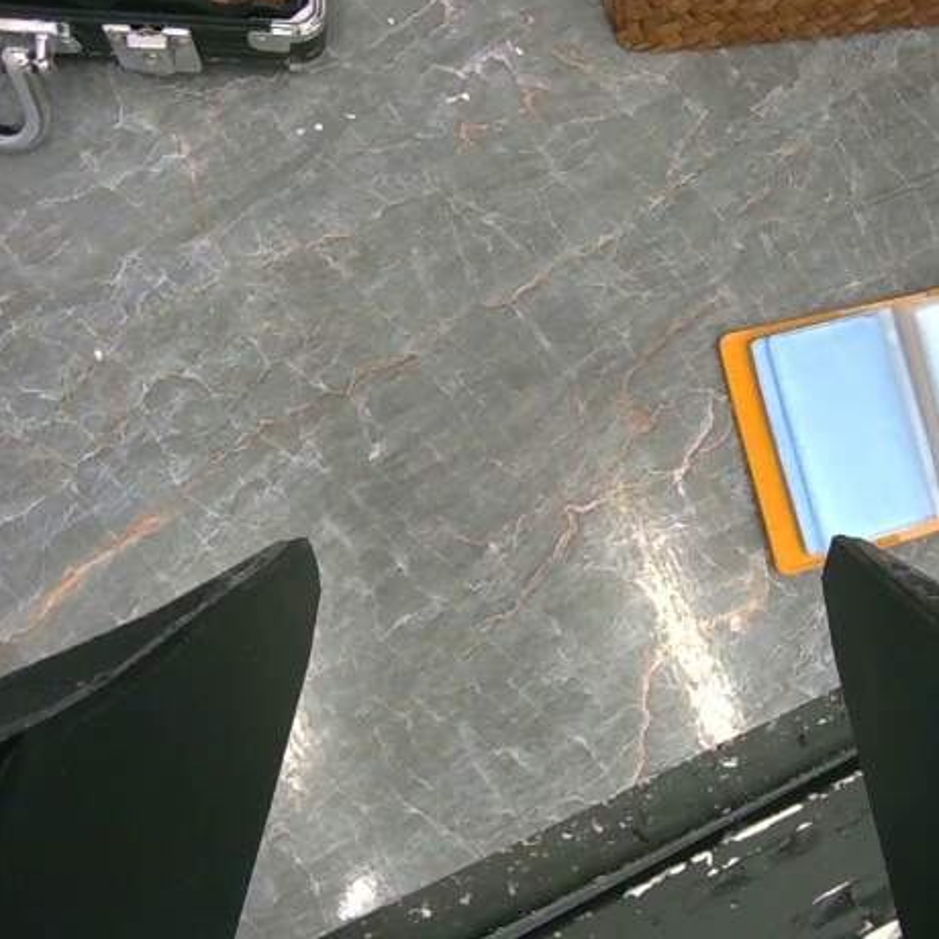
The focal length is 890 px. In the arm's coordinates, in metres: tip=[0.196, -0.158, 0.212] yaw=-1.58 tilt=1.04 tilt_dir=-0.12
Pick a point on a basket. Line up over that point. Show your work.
Basket: at (684, 5)
Where the gripper would land: (473, 572)
Offset right in the picture ≈ 0.074 m
Offset up in the picture ≈ 0.222 m
Picture right, in the arm's axes = (cos(yaw), sin(yaw)) = (cos(-1.58), sin(-1.58)) = (-0.009, -1.000)
Picture up, in the arm's axes = (-sin(yaw), cos(yaw)) = (1.000, -0.009)
Move = offset right × picture right + offset up × picture up = 0.074 × (-0.009, -1.000) + 0.222 × (1.000, -0.009) = (0.221, -0.076) m
New position = tip + move = (0.196, -0.158) + (0.221, -0.076) = (0.417, -0.234) m
Length of the move = √(0.221² + (-0.076)²) = 0.234 m
Lined up to begin with (within 0.02 m)? 0.234 ≥ 0.02, so no
